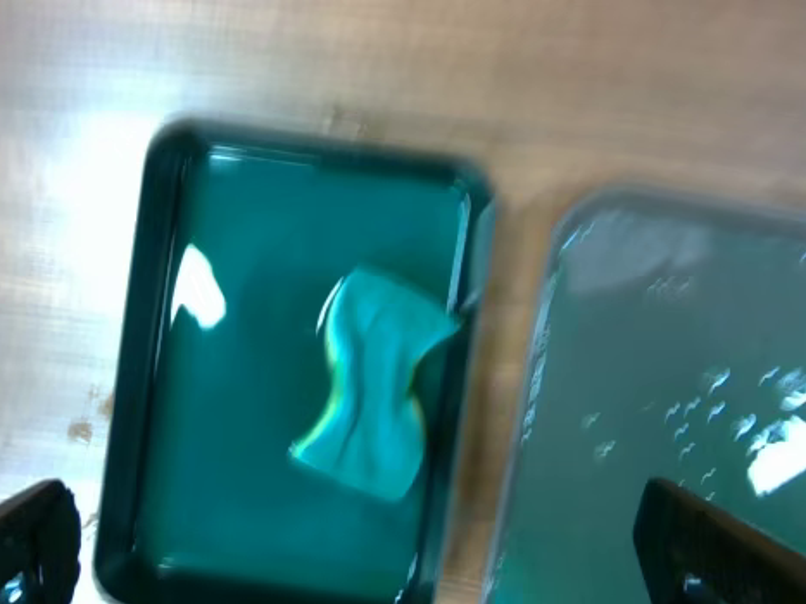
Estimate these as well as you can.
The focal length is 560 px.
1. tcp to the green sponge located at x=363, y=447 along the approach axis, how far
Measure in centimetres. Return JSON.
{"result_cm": 17.2}
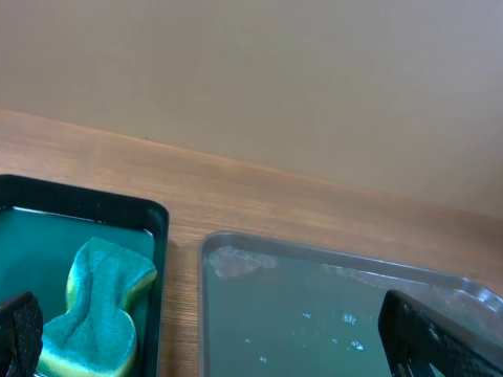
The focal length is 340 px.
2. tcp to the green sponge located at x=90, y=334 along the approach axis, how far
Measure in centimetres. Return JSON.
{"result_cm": 9.3}
